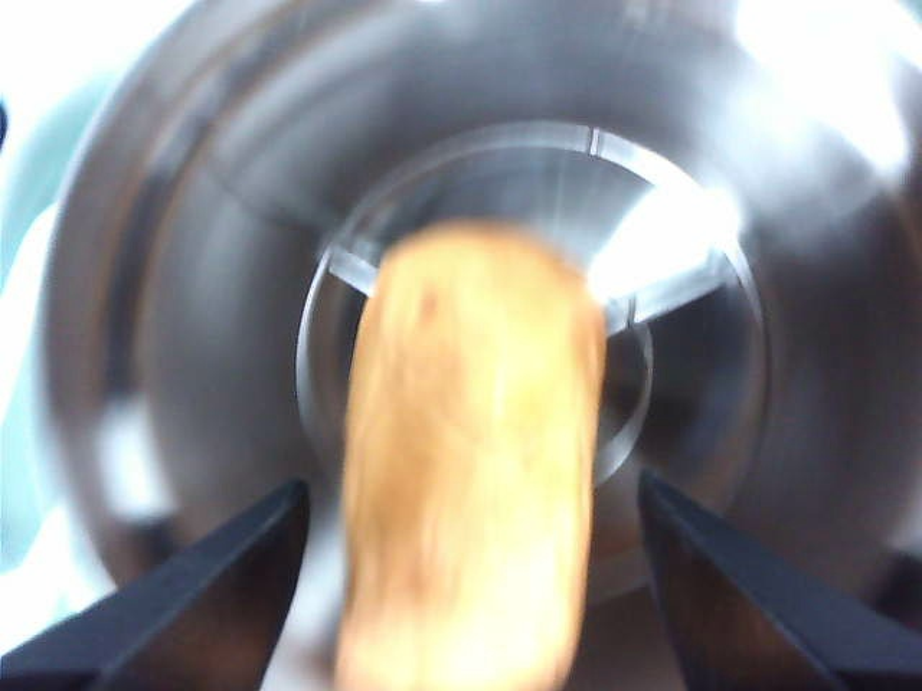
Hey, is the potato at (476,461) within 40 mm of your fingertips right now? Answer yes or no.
Yes
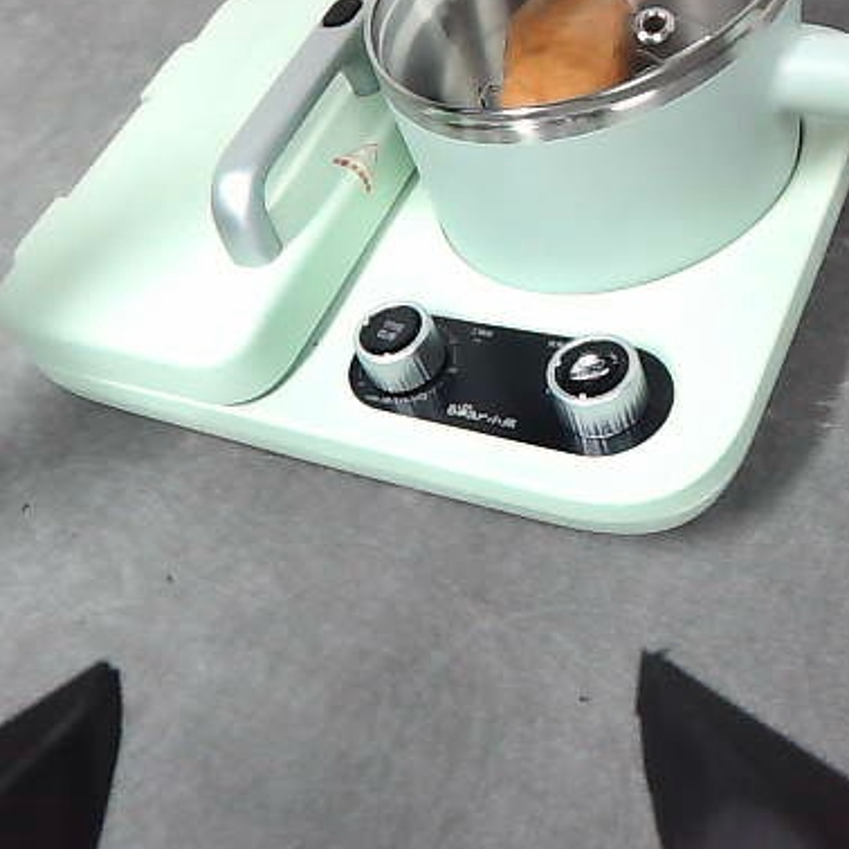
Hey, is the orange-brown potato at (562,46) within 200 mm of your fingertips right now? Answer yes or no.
No
